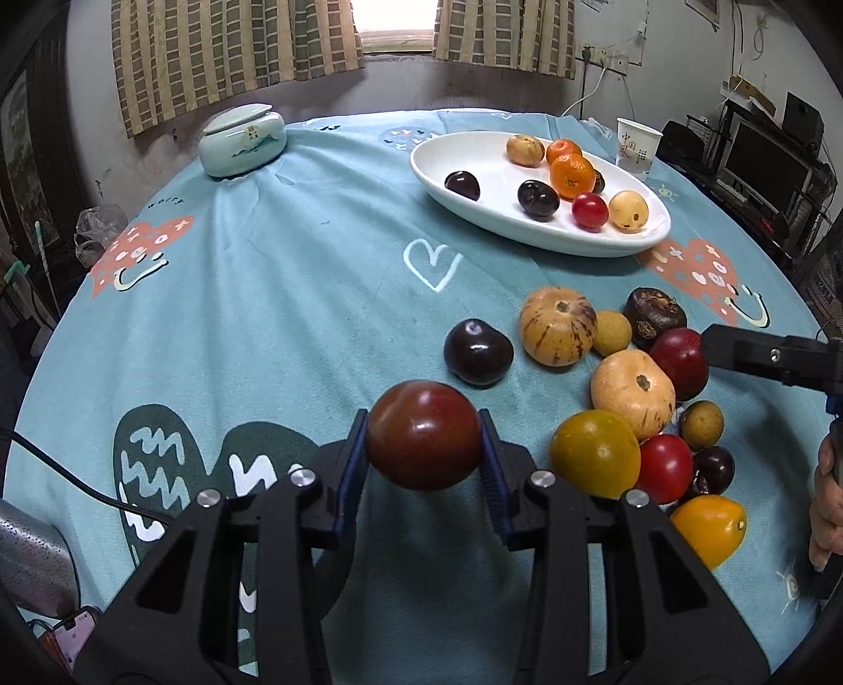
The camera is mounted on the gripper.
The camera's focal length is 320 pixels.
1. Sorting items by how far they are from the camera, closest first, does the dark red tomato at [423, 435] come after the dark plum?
no
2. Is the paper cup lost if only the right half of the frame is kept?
no
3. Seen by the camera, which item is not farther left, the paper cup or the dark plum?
the paper cup
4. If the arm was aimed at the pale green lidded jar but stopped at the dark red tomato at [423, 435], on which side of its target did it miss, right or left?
right
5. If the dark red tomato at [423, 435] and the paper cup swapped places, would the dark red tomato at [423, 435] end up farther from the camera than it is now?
yes
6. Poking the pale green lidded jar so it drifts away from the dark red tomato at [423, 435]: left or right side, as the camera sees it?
right
